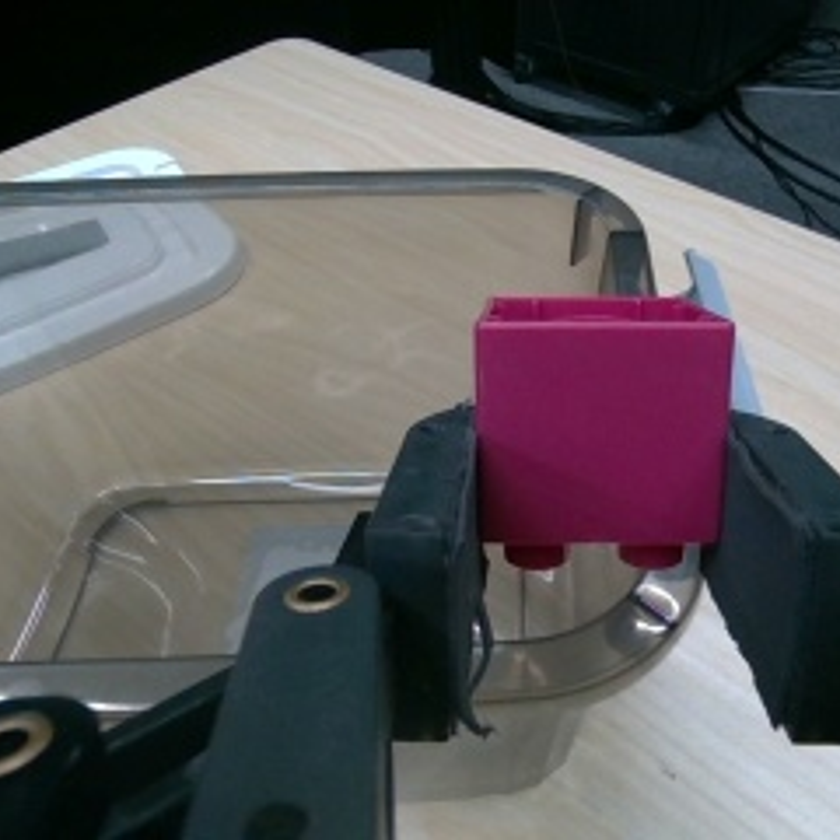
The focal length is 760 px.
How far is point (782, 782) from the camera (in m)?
0.237
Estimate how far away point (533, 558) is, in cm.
10.0
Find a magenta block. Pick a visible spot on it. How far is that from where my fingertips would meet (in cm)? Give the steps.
Where the fingertips would meet: pixel (590, 477), depth ≈ 11.2 cm
Magenta block: pixel (600, 369), depth ≈ 9.2 cm
Ahead = object depth − fingertip depth = 9.2 − 11.2 = -2.0 cm
Right of the fingertips ≈ 0.0 cm
Down from the fingertips ≈ -1.5 cm
Total distance = √(ahead² + right² + down²) = √((-2.0)² + 0.0² + (-1.5)²) = 2.5 cm
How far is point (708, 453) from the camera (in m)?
0.094
